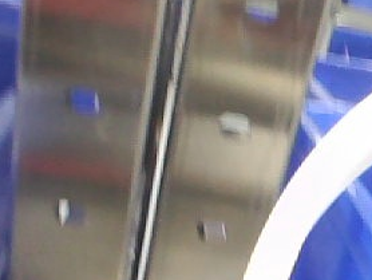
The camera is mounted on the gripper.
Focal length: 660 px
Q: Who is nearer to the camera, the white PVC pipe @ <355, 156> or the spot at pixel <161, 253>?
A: white PVC pipe @ <355, 156>
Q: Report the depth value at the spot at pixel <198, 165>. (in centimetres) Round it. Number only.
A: 27
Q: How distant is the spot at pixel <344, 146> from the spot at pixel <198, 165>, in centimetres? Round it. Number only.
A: 16
